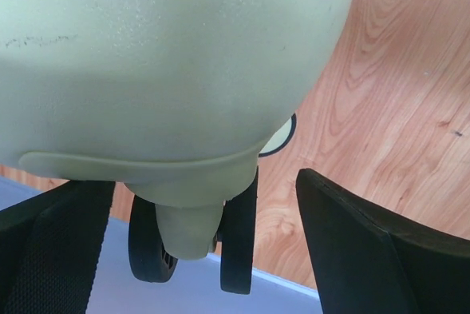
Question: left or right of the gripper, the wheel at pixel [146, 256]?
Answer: left

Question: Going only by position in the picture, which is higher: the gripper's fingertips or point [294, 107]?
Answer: point [294, 107]

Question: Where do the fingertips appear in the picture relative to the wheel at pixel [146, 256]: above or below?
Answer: above

